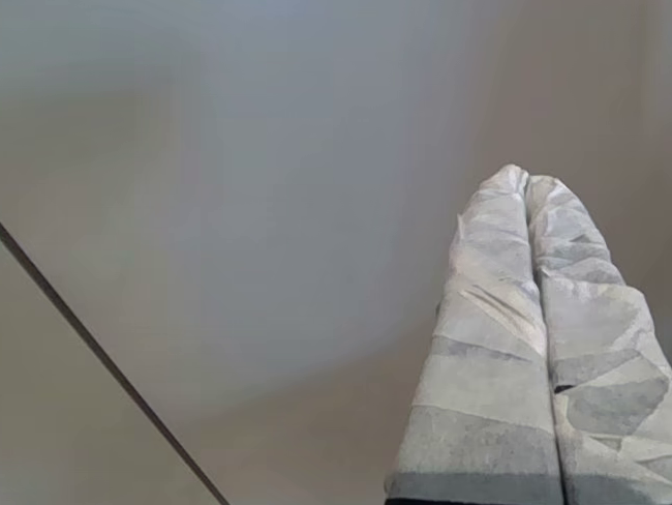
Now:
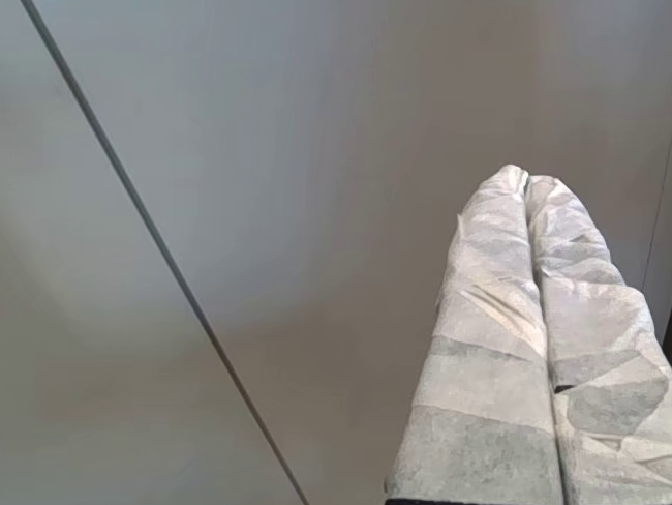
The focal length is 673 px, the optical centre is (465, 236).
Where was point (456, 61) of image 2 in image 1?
[469, 152]
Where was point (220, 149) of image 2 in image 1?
[189, 278]
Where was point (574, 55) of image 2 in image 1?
[604, 131]
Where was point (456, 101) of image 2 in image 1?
[470, 195]
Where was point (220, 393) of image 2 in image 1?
out of view
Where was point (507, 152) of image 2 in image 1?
hidden
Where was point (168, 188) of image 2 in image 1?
[127, 328]
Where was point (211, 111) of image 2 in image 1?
[174, 239]
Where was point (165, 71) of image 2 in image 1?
[113, 203]
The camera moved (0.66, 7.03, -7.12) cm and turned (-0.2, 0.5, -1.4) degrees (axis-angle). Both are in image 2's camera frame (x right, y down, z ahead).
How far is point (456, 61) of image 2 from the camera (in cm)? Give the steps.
In image 1: (469, 152)
Lens distortion: small
Corrected for the turn = (469, 152) rotated by (0.2, -0.5, 1.4) degrees = (465, 150)
Disparity in y = 150 - 61 = 89 px
Pixels from centre = 150 - 236 = -86 px
Depth = (focal length * move down - pixels from centre * move ahead) / disparity = (673 * 7.03 - (-86) * (-7.12)) / 89 = (4731.19 - 612.32) / 89 = 4118.87 / 89 = 46.3 cm
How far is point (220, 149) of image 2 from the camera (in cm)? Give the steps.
In image 1: (189, 278)
Lens distortion: small
Corrected for the turn = (189, 278) rotated by (0.2, -0.5, 1.4) degrees = (181, 269)
Disparity in y = 269 - 149 = 120 px
Pixels from centre = 269 - 236 = 33 px
Depth = (focal length * move down - pixels from centre * move ahead) / disparity = (673 * 7.03 - 33 * (-7.12)) / 120 = (4731.19 - (-234.96)) / 120 = 4966.15 / 120 = 41.4 cm
